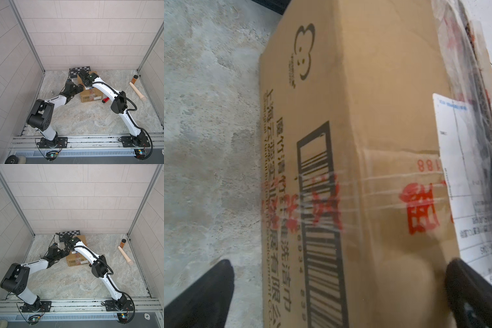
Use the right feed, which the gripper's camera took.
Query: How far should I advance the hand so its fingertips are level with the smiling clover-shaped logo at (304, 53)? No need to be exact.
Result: 6 cm in the pointing direction.
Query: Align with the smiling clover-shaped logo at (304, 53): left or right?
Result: Pretty sure it's left.
